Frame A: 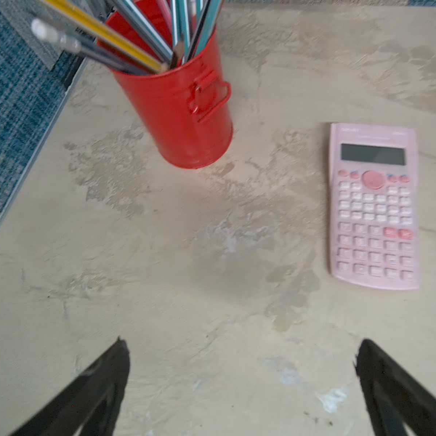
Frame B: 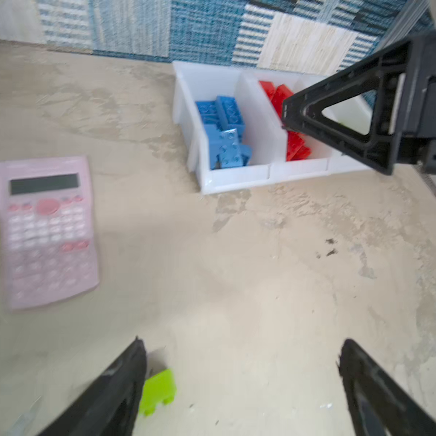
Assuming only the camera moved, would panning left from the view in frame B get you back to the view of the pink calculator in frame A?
yes
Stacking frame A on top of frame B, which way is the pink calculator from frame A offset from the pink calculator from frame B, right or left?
right
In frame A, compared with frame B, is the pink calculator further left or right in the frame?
right
